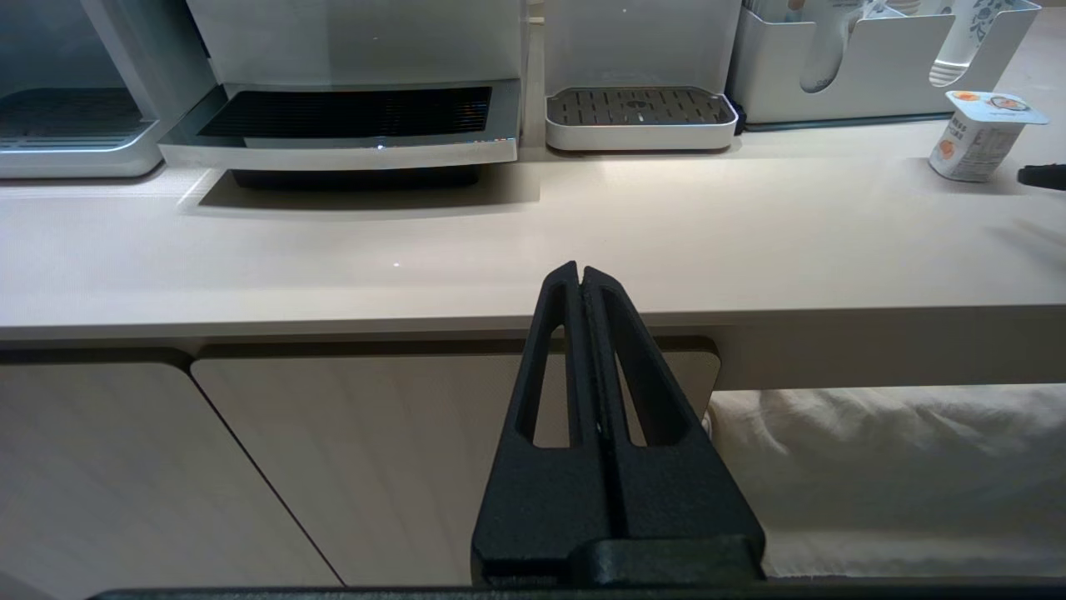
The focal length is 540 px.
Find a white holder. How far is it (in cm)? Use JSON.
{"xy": [635, 51], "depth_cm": 56.0}
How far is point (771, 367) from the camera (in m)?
0.425
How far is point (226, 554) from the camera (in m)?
0.633
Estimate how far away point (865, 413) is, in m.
0.703
